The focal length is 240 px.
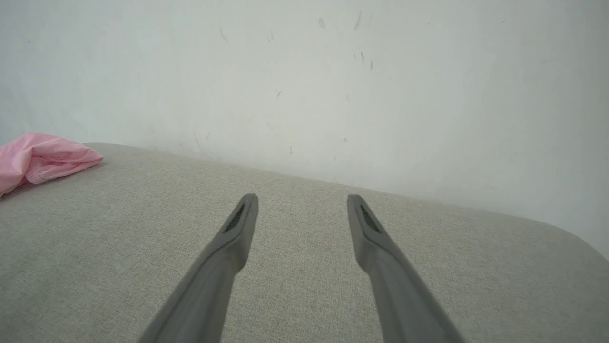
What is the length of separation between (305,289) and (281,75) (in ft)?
1.302

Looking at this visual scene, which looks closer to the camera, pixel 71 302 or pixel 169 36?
pixel 71 302

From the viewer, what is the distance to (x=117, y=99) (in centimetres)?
63.6

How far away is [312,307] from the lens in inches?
8.65

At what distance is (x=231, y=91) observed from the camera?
0.527m

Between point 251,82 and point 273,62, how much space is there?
68 mm

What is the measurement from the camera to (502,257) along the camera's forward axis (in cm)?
29.4

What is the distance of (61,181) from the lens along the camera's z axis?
37.9cm

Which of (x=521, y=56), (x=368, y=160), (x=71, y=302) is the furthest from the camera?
(x=368, y=160)

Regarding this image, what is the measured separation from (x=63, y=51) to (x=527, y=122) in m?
1.089

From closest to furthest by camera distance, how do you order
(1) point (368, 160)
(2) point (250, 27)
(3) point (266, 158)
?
(2) point (250, 27)
(1) point (368, 160)
(3) point (266, 158)

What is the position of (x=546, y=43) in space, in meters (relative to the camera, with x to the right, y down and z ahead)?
(0.370, -0.193, 0.329)

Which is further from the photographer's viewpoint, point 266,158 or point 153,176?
point 266,158

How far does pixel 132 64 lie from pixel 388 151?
64.3 centimetres

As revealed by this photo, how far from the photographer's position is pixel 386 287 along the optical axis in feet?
0.215

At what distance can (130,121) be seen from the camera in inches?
26.29

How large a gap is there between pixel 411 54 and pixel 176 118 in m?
0.562

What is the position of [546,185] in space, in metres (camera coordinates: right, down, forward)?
(0.477, 0.028, 0.435)

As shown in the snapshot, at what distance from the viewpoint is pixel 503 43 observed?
34.6 cm

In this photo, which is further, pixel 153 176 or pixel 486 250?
pixel 153 176

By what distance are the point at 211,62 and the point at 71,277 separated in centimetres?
44.3

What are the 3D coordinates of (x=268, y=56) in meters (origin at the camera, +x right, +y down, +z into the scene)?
(-0.067, -0.227, 0.463)

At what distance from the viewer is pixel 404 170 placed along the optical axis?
507 millimetres
